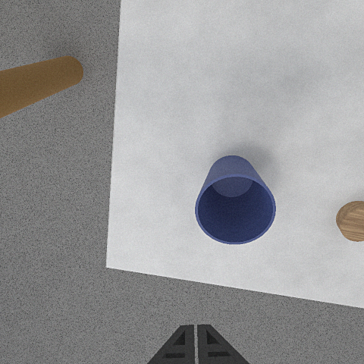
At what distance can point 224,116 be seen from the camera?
0.42 meters

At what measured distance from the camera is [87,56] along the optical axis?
1114 mm

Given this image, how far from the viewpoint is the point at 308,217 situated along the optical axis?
0.47 m

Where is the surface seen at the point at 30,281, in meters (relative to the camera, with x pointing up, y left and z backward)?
(-0.421, 0.637, -1.514)

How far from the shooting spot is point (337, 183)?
444 mm

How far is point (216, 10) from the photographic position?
0.38m

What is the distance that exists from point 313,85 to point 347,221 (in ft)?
0.58

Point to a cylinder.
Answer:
(358, 221)

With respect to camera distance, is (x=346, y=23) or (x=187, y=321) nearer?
(x=346, y=23)

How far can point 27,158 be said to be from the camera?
1.28 meters

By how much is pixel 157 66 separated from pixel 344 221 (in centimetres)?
29.6

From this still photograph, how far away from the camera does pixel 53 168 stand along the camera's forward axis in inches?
50.58

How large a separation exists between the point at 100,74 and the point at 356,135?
900mm

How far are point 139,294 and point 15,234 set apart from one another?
55.3 centimetres

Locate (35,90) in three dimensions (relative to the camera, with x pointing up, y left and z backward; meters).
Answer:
(0.214, 0.341, -0.834)

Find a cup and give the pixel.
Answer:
(234, 202)

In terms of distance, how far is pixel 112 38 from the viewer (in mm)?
1085

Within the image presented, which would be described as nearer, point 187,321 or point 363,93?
point 363,93

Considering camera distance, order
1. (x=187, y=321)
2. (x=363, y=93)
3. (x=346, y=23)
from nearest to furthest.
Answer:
(x=346, y=23), (x=363, y=93), (x=187, y=321)
